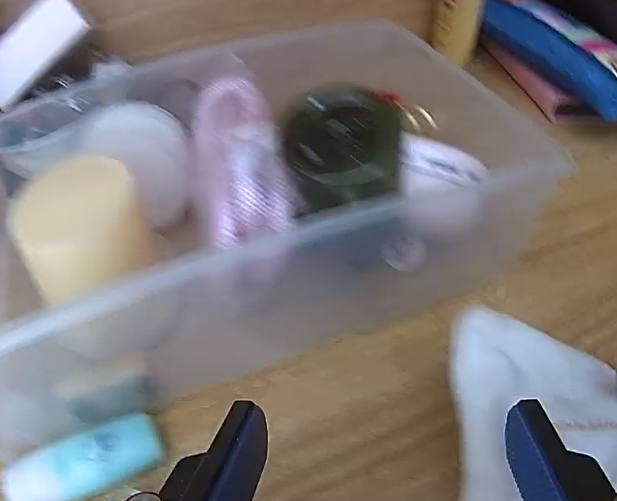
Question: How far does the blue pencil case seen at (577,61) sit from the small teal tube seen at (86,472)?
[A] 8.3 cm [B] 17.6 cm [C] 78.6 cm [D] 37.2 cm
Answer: D

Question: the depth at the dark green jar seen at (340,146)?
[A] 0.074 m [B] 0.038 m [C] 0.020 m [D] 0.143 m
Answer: D

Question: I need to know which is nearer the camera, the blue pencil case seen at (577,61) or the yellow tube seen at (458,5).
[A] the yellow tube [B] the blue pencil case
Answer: B

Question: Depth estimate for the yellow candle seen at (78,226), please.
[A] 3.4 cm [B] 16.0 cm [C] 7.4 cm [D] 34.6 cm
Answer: B

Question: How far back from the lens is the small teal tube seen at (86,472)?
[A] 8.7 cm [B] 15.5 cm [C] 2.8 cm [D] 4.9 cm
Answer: B

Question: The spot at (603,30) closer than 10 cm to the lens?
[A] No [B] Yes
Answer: A

